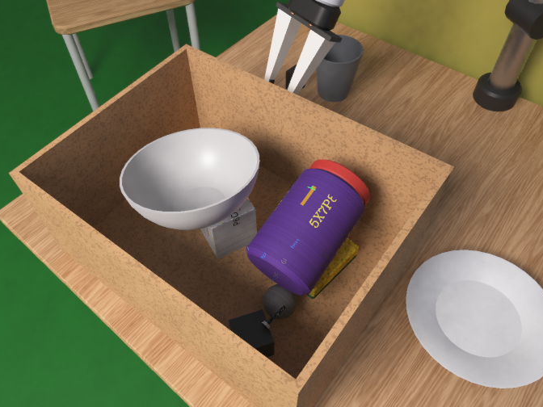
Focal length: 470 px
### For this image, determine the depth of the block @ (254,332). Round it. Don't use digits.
Fifty-four centimetres.

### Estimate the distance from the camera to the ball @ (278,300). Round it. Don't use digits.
Fifty-seven centimetres.

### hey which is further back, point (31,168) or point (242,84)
Point (242,84).

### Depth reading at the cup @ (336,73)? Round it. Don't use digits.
Seventy-nine centimetres.

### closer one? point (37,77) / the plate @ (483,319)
The plate @ (483,319).

